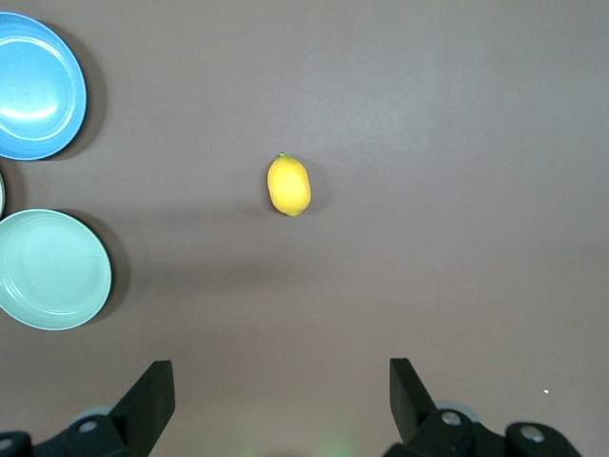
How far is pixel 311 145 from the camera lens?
0.562 m

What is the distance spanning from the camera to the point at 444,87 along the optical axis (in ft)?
1.798

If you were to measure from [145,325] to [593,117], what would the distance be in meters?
0.786

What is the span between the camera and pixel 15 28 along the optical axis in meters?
0.513

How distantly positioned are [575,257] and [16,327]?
0.938m

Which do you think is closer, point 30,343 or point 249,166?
point 249,166

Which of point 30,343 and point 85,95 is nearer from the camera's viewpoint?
point 85,95

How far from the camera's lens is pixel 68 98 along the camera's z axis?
0.534 metres

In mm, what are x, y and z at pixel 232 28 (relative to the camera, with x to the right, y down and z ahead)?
(-107, -292, 528)

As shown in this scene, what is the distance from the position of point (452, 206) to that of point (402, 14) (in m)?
0.294

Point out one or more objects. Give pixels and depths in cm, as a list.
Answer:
- mint-green plate [49, 269]: 58.6 cm
- blue plate [34, 87]: 53.3 cm
- lemon [288, 187]: 51.4 cm

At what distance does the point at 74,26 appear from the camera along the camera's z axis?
0.524 meters

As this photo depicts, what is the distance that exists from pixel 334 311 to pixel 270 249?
14.9 centimetres

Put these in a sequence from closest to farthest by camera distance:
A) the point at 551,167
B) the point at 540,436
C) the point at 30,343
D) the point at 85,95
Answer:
the point at 540,436
the point at 85,95
the point at 551,167
the point at 30,343

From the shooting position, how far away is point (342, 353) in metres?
0.630

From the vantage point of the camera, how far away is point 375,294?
610mm

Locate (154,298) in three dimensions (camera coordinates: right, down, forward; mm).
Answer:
(-251, 113, 606)

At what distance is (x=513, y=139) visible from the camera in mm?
564
